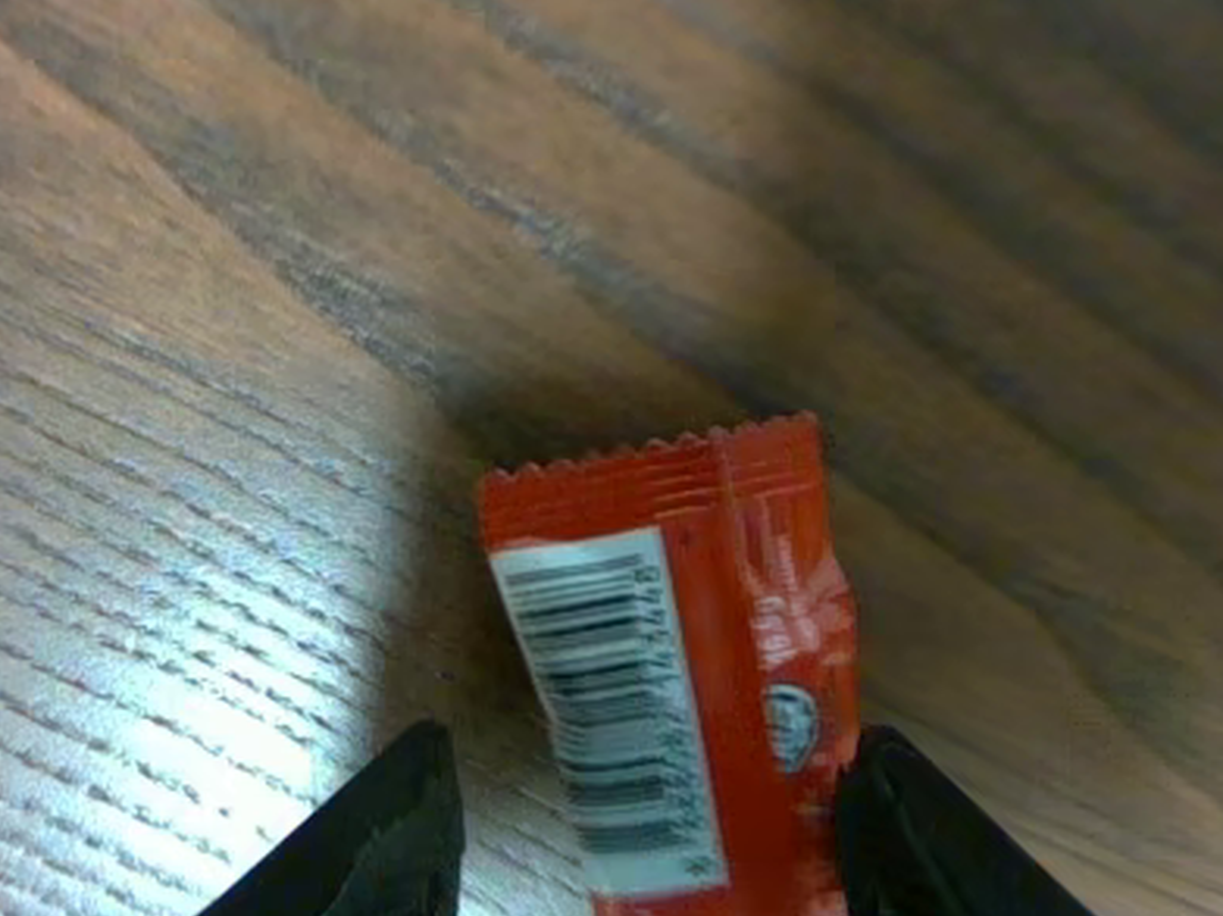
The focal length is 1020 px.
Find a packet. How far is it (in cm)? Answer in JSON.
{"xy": [674, 583], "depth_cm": 8.8}
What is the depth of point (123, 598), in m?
0.10
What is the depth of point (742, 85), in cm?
9.9
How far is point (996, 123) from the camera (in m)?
0.10
